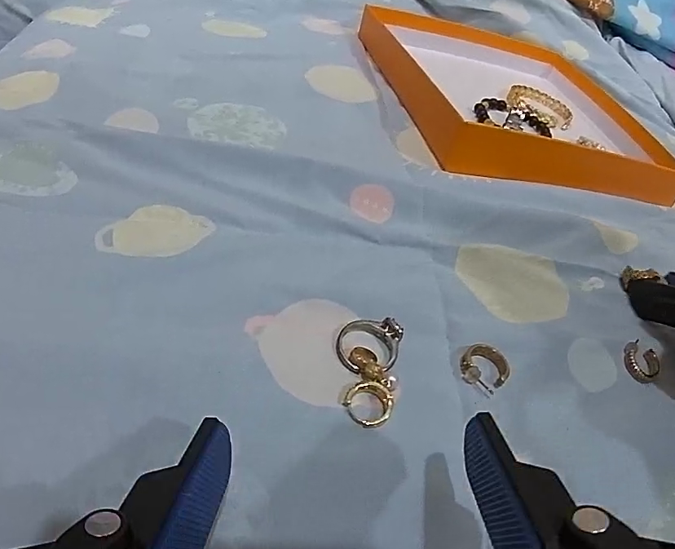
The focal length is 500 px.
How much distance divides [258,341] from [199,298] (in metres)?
0.026

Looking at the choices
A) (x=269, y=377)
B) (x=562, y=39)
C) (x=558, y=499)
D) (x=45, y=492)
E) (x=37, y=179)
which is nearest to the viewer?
(x=558, y=499)

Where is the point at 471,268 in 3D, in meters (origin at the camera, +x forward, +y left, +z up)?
(0.205, -0.056, 0.003)

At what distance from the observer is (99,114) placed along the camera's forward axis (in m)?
0.234

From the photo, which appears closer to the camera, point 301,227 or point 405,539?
point 405,539

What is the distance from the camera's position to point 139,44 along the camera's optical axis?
1.004ft

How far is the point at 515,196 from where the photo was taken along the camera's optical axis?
25.5cm

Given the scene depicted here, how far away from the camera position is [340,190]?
225mm

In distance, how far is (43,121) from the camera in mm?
222

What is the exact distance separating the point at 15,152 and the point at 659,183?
38.7cm

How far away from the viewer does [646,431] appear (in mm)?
160

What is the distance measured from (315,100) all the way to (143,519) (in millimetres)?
254

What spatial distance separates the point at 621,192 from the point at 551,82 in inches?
7.99

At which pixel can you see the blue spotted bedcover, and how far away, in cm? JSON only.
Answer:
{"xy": [198, 171], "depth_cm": 21.5}

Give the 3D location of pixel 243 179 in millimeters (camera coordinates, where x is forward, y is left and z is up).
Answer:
(217, 41, 42)

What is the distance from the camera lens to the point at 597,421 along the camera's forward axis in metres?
0.161

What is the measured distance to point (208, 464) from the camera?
0.325 feet

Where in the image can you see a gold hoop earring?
[483,367]

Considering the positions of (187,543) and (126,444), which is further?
(126,444)
